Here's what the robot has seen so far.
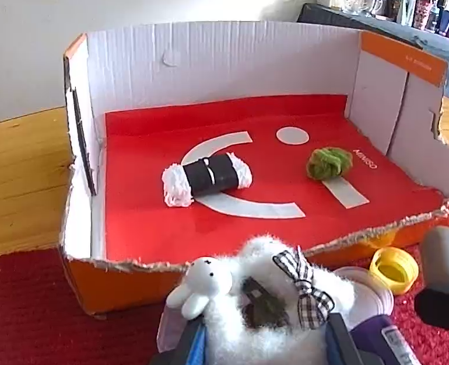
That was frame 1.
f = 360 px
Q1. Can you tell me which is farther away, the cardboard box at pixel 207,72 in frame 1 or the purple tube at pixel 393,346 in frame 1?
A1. the cardboard box

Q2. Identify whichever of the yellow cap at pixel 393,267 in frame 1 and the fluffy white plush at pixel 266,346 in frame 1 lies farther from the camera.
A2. the yellow cap

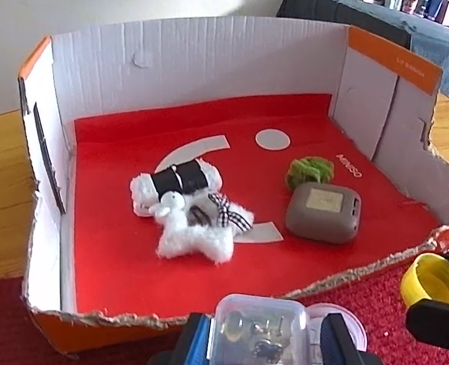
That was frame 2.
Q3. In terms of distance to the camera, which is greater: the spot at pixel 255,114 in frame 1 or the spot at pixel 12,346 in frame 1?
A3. the spot at pixel 255,114 in frame 1

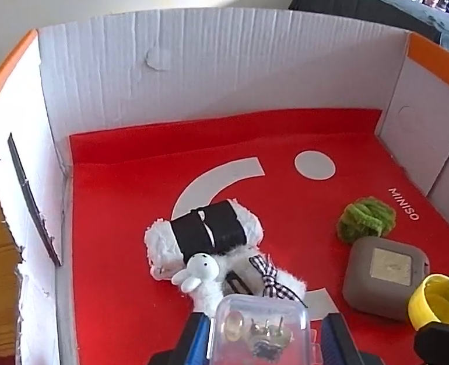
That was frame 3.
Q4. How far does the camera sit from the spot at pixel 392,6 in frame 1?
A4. 123.0 centimeters

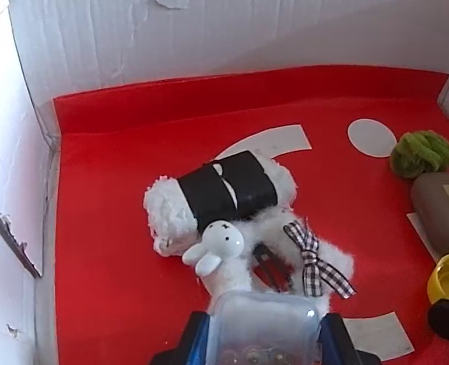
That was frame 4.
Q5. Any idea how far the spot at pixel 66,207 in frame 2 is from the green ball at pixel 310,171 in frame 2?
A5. 18.4 centimeters

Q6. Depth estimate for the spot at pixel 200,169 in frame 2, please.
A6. 25.5 centimeters

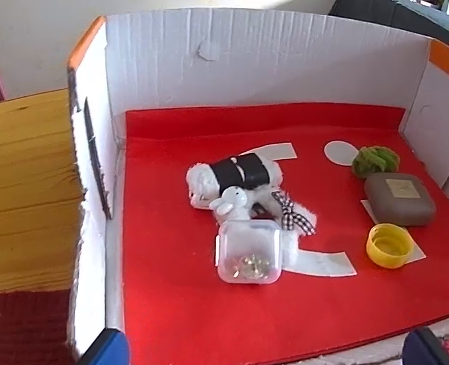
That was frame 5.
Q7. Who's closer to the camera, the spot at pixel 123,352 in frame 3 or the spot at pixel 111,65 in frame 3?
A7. the spot at pixel 123,352 in frame 3

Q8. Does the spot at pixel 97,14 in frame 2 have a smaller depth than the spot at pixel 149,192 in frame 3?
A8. no

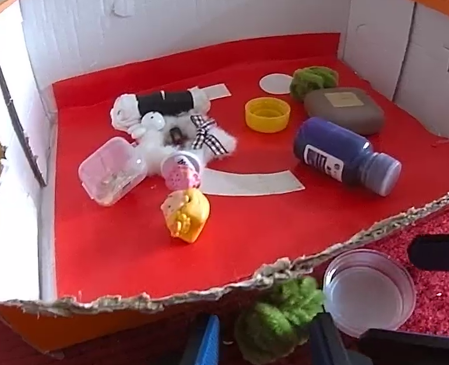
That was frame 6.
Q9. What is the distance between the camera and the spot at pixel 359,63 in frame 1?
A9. 35.6 centimeters

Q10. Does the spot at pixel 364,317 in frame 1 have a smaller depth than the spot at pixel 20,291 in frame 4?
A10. no

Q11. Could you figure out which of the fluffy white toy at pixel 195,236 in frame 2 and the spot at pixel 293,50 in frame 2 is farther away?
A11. the spot at pixel 293,50 in frame 2

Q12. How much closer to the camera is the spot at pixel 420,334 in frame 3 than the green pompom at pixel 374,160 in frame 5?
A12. 14.9 centimeters

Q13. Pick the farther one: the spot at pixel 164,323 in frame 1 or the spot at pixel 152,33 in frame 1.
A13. the spot at pixel 152,33 in frame 1

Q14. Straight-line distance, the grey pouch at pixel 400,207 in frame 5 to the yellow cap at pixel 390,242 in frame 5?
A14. 2.7 centimeters

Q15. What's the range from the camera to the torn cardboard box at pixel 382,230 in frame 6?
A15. 11.1 centimeters

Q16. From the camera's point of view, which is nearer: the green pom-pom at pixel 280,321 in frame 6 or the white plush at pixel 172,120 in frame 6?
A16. the green pom-pom

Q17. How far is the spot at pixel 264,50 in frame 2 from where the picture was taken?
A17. 32.0 centimeters

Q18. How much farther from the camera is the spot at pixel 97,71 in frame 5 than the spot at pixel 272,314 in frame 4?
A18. 9.9 centimeters

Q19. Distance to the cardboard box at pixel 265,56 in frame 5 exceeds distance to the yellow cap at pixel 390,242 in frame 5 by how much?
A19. 5.8 centimeters

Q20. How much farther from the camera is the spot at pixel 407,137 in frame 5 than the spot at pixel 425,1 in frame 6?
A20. 11.9 centimeters

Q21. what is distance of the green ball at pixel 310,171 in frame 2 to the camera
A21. 25.8 centimeters

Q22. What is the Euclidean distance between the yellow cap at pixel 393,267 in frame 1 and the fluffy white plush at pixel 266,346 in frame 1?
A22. 13.8 centimeters

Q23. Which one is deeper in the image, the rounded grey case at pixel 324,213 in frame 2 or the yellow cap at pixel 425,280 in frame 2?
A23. the rounded grey case

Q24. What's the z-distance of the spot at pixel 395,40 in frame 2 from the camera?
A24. 81.1 centimeters

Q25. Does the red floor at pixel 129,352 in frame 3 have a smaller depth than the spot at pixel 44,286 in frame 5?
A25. yes

